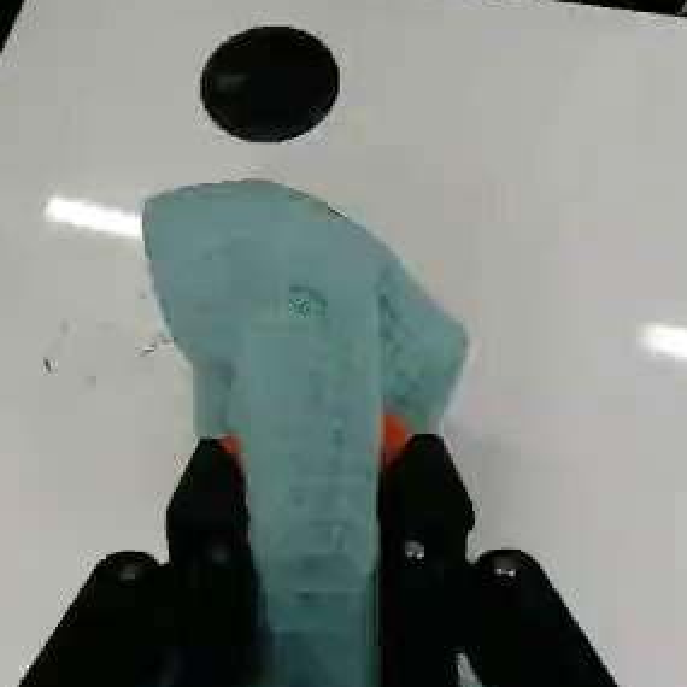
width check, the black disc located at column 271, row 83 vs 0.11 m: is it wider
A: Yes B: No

B

